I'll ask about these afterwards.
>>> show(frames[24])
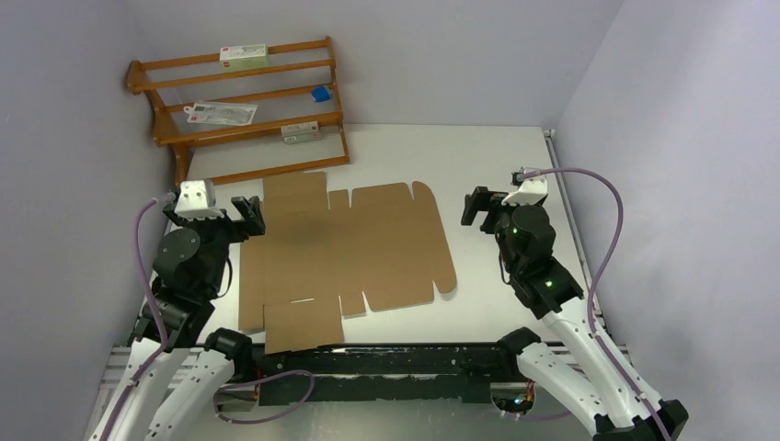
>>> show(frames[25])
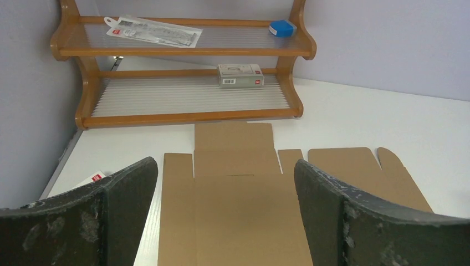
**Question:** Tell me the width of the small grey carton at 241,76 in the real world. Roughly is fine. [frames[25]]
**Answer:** 6 cm

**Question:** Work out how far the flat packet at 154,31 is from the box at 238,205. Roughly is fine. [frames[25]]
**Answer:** 38 cm

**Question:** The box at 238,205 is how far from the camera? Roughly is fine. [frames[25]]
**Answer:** 44 cm

